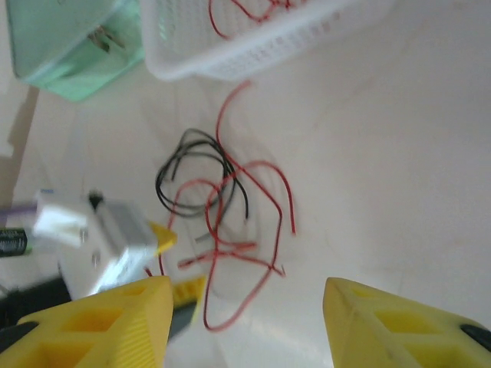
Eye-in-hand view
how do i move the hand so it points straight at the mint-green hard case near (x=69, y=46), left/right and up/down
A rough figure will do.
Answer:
9in to the left and 2in up should do it.
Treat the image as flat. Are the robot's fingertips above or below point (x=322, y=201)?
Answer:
In the image, the robot's fingertips are below point (x=322, y=201).
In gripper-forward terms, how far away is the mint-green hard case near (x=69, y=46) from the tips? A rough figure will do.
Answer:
I'd say 14in.
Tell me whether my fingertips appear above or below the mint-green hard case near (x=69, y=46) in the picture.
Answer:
In the picture, the fingertips are below the mint-green hard case near (x=69, y=46).
